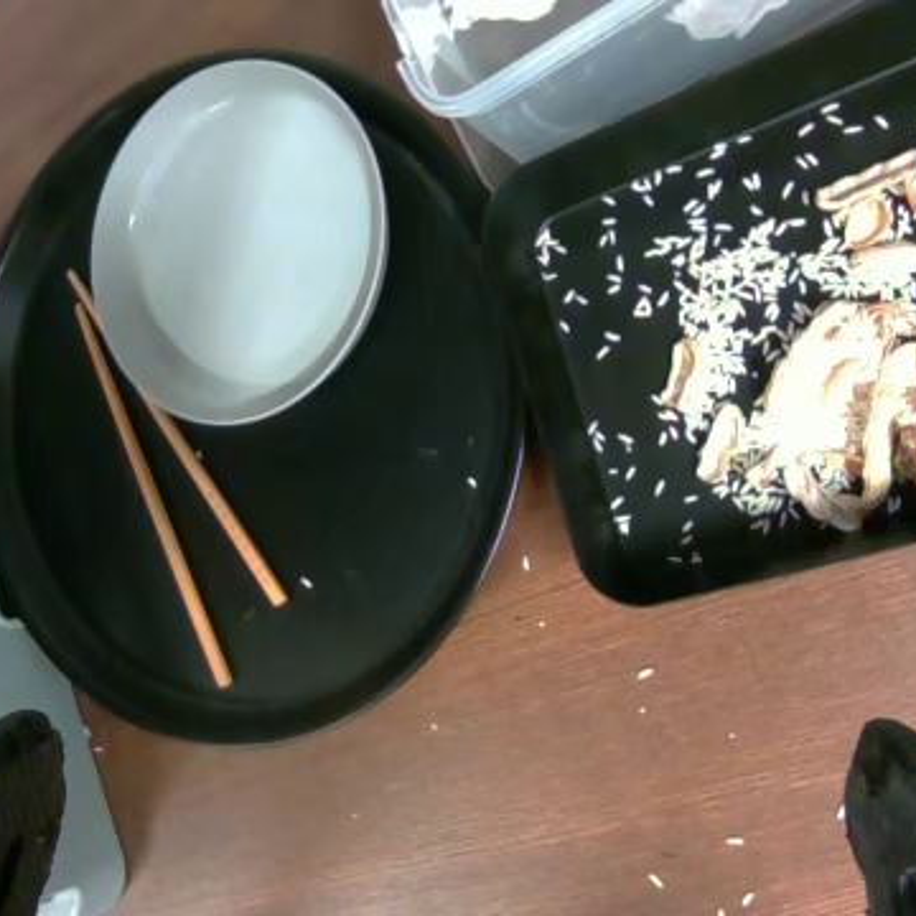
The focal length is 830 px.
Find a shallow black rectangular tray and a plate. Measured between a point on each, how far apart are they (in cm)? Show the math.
Shallow black rectangular tray: pixel (891, 64), depth ≈ 32.0 cm
Plate: pixel (240, 215), depth ≈ 44.6 cm
Gap in the image plane ≈ 28.7 cm
Depth gap = 44.6 − 32.0 = 12.6 cm
Straight-line distance = √(gap in the image plane² + depth gap²) = √(28.7² + 12.6²) = 31.3 cm
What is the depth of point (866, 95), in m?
0.33
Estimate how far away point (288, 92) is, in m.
0.43
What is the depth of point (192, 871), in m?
0.46
